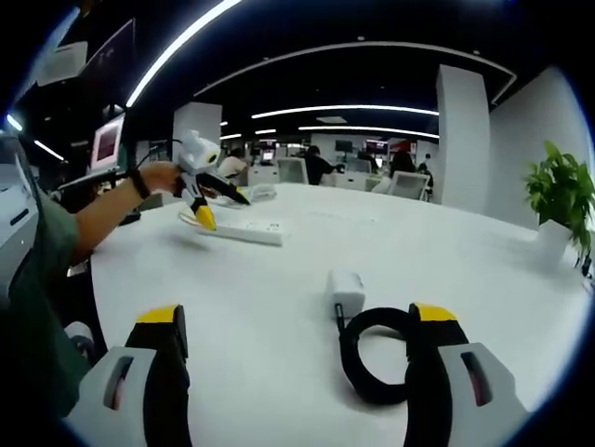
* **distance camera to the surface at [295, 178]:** 241.4 centimetres
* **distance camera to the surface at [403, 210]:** 67.4 centimetres
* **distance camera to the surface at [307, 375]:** 13.1 centimetres
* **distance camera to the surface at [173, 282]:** 24.0 centimetres
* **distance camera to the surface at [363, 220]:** 55.2 centimetres
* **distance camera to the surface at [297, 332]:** 18.0 centimetres
